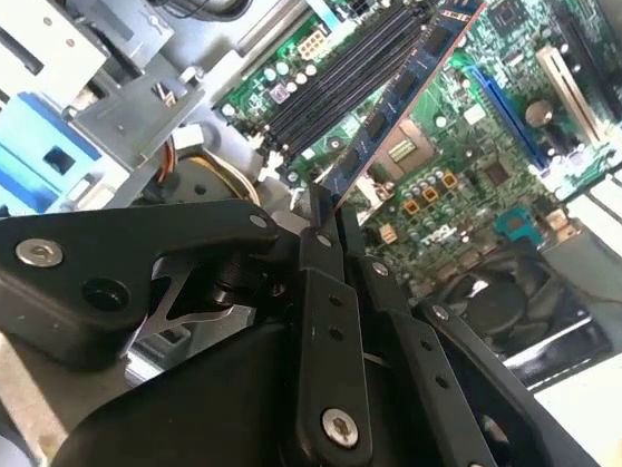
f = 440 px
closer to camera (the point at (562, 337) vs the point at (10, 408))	point at (10, 408)
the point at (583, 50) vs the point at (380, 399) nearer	point at (380, 399)
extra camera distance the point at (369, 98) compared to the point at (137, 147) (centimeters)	10.6
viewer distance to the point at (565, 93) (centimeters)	30.6
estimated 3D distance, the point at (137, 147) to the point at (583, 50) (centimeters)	30.0
